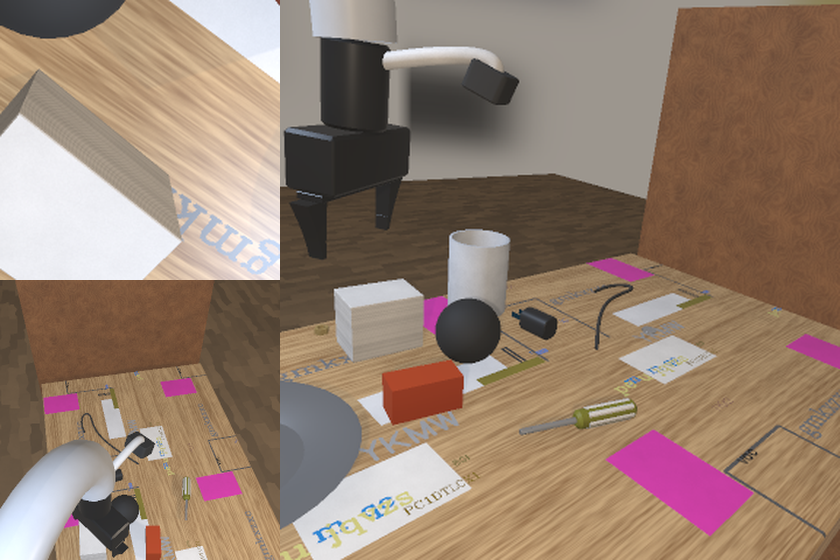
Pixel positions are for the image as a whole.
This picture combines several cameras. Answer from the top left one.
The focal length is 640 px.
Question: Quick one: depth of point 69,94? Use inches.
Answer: 10.5 in

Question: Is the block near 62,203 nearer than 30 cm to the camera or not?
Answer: yes

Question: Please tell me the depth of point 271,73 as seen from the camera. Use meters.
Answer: 0.270 m

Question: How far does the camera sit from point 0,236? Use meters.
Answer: 0.224 m

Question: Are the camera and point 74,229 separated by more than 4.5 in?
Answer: yes

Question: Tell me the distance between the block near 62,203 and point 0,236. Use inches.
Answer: 1.0 in

